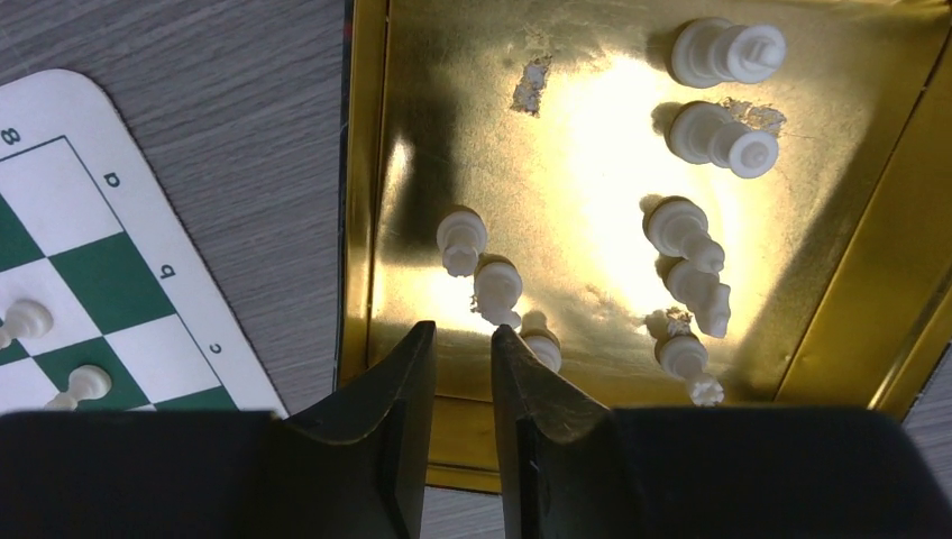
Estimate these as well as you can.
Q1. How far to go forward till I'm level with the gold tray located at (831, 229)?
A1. 0.040m.

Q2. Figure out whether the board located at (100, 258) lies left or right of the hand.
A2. Left.

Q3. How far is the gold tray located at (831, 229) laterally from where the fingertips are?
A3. 0.132m to the right.

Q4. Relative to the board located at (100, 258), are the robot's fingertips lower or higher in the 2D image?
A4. Lower.

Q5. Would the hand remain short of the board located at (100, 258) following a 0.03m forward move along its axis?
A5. Yes.

